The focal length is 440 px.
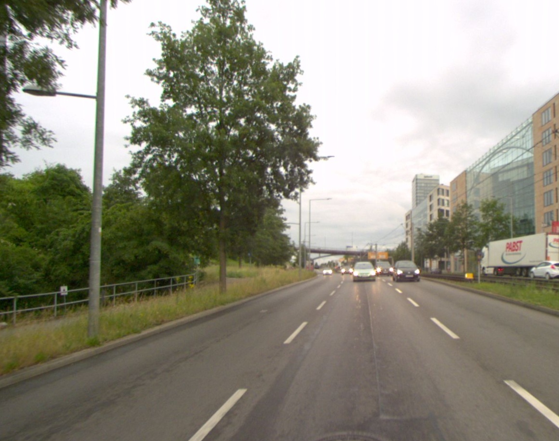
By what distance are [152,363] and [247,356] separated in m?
1.59

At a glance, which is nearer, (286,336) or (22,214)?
(286,336)

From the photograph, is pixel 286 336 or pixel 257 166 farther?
pixel 257 166

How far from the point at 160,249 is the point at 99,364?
85.8ft

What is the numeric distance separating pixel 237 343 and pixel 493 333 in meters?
5.48

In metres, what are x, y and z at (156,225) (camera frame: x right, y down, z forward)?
(-8.05, 0.45, 32.35)

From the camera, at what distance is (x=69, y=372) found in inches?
296

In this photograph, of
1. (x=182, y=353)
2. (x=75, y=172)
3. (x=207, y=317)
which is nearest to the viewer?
(x=182, y=353)

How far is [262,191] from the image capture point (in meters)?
21.0

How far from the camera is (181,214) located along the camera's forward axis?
20.5m

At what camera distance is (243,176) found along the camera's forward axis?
18735 millimetres

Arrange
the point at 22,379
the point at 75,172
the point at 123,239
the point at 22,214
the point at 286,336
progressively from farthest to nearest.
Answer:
the point at 75,172 > the point at 22,214 > the point at 123,239 > the point at 286,336 > the point at 22,379

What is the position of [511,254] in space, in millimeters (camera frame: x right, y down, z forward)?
(24185, 3435, 41625)

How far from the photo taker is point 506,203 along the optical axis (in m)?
63.0

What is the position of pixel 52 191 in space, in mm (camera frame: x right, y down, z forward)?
(-23280, -2723, 52113)

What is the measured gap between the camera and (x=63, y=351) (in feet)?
26.0

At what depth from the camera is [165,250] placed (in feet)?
101

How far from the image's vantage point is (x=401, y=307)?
14.0 meters

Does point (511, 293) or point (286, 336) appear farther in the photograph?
point (511, 293)

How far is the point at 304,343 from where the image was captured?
884cm

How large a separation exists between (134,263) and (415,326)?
2734 centimetres

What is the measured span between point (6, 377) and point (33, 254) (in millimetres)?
32668

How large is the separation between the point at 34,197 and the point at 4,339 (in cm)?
4172
